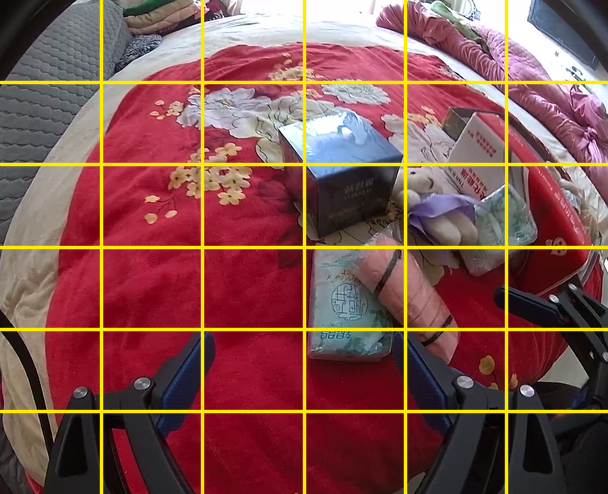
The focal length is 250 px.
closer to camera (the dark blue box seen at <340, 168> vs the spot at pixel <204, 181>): The dark blue box seen at <340, 168>.
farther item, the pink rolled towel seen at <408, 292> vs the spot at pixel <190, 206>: The spot at pixel <190, 206>.
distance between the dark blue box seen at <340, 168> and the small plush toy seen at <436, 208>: 75 mm.
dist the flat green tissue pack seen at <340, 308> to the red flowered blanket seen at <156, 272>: 146 mm.
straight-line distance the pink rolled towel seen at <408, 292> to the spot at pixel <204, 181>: 210 mm.
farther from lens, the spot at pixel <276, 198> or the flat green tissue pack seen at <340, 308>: The spot at pixel <276, 198>.
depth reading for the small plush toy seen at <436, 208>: 158 mm.
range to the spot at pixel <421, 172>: 189 mm.
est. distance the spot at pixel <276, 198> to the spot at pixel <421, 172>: 133 mm.
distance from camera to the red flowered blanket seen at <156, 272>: 173 mm.
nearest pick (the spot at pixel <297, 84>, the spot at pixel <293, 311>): The spot at pixel <293, 311>.
